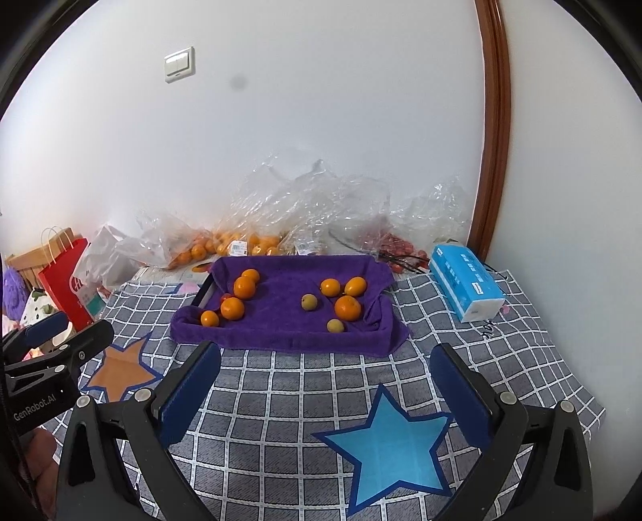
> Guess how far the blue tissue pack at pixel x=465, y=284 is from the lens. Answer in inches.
I'd estimate 14.3 inches.
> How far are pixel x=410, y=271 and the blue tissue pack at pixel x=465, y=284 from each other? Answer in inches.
Estimated: 5.6 inches.
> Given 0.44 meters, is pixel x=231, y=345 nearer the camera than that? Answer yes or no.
yes
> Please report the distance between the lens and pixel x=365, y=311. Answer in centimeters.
Pixel x=365, y=311 sits about 40.3 centimeters away.
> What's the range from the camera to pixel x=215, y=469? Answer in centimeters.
Estimated at 19.5 centimeters.
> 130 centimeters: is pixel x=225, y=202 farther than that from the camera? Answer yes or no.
no
